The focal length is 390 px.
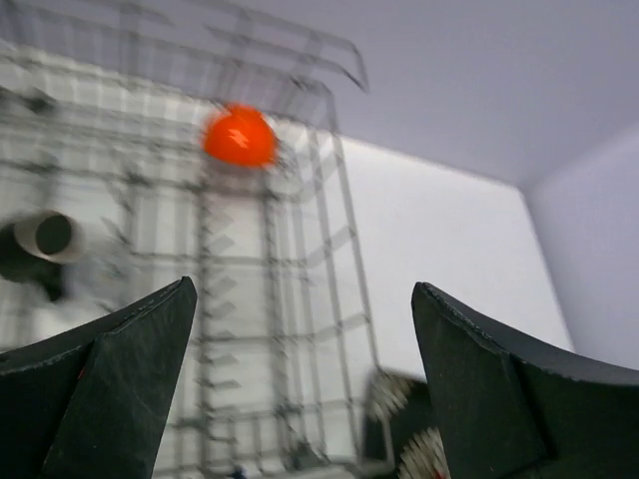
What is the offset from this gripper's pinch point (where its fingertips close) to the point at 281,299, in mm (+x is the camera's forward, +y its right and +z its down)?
(425, -48, 67)

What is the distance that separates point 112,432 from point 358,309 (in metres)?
0.56

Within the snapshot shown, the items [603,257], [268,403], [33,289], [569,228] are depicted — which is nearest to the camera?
[33,289]

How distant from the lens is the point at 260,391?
50.8 centimetres

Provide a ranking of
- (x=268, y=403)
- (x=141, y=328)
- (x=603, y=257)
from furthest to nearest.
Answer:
(x=603, y=257) > (x=268, y=403) > (x=141, y=328)

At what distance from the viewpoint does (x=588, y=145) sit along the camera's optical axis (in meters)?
0.86

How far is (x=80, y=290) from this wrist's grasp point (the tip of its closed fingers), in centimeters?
39.3

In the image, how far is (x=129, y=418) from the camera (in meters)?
0.10

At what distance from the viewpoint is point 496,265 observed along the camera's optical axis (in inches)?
32.87

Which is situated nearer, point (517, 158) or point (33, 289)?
point (33, 289)

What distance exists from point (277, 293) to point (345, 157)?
1.059ft

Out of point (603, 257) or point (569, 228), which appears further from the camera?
point (569, 228)

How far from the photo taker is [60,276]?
38.2 cm

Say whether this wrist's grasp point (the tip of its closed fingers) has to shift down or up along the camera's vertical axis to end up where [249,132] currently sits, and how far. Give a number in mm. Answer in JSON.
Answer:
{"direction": "up", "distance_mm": 165}

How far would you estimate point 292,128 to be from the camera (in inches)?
28.53

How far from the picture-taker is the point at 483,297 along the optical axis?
2.545 feet

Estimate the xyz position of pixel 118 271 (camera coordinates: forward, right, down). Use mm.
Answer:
(468, -241, 36)

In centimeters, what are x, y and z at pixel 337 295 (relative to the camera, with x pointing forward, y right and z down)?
(62.3, 3.2, 8.6)

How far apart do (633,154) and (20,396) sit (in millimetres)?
1064

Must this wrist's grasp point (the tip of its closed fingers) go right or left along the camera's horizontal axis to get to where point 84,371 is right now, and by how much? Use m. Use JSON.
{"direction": "left", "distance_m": 0.042}

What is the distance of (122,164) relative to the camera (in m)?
0.53

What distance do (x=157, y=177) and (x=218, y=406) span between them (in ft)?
1.05

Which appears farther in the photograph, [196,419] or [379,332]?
[379,332]

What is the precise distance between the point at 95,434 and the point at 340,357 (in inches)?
20.52

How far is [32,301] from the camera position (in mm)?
431

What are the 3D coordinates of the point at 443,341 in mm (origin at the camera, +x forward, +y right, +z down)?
(111, 36, 28)
